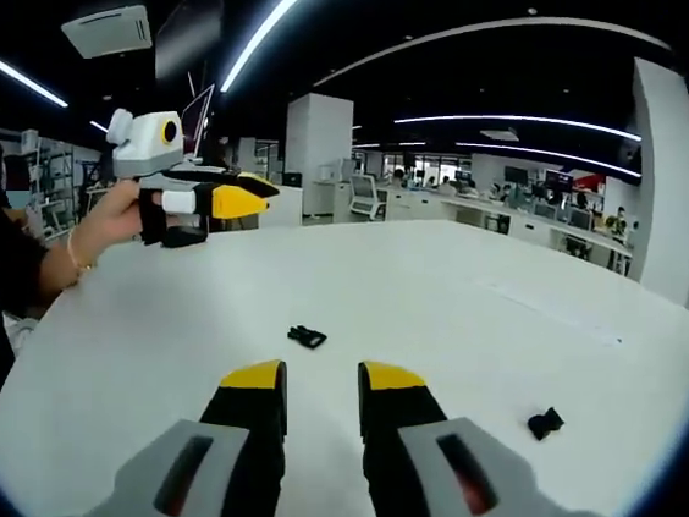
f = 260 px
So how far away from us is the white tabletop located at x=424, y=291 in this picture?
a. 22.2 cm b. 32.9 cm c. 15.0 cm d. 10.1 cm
b.
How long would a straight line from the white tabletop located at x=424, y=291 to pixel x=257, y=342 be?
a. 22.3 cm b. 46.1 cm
a.
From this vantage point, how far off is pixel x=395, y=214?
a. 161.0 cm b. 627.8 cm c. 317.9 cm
c.
